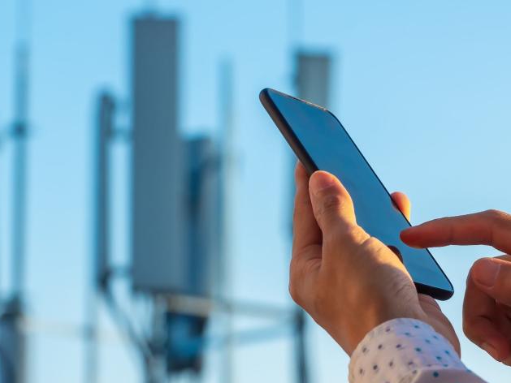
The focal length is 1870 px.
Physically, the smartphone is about 15.3 cm in length.
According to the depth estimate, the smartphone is 102.9 cm from the camera.
